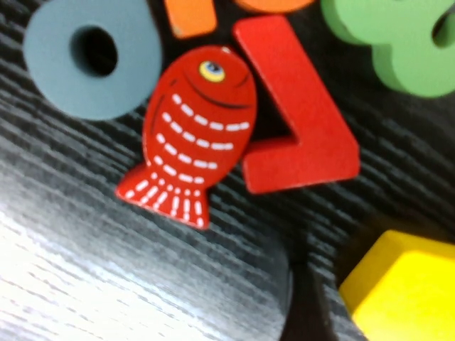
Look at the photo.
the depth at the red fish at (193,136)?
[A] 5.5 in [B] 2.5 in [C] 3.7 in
C
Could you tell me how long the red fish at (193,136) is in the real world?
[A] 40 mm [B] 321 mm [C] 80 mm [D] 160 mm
A
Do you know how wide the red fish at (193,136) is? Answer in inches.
0.9 in
